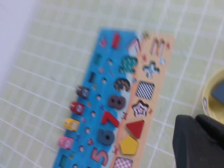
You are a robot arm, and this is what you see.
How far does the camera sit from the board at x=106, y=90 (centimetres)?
47.4

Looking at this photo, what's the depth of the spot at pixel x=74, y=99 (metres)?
0.510

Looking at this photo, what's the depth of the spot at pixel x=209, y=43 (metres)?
0.420

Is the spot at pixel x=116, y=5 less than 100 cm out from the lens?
yes

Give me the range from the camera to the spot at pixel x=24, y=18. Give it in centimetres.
63.0

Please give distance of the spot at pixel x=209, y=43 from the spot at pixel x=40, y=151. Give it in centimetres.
43.8

